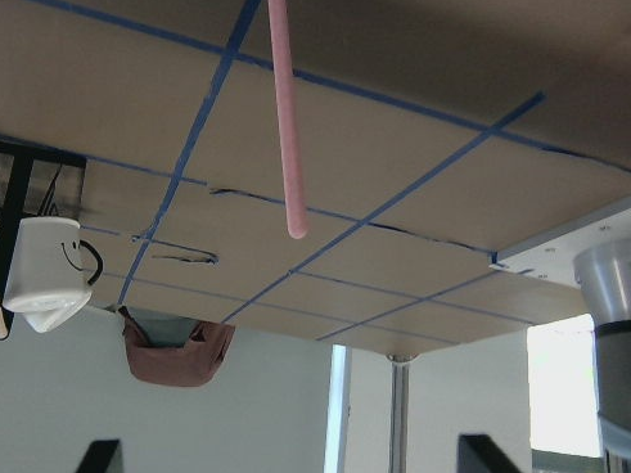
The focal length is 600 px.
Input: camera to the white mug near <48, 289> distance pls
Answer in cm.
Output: 63.4 cm
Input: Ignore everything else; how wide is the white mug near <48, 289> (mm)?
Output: 97 mm
